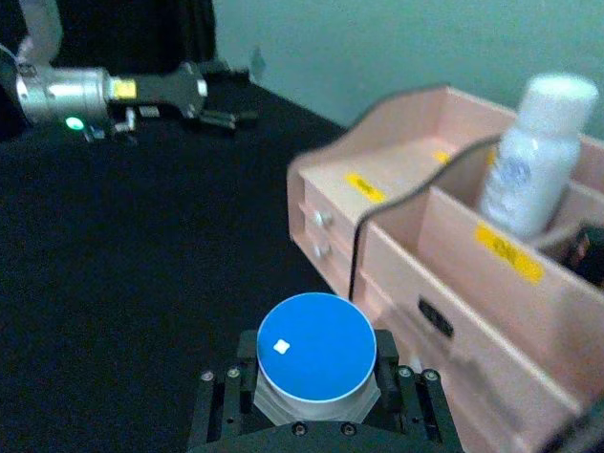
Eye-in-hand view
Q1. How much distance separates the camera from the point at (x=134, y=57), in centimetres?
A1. 90.7 cm, roughly.

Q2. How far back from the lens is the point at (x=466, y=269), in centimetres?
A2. Somewhere near 27.7 cm.

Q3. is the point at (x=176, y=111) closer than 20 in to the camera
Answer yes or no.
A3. Yes

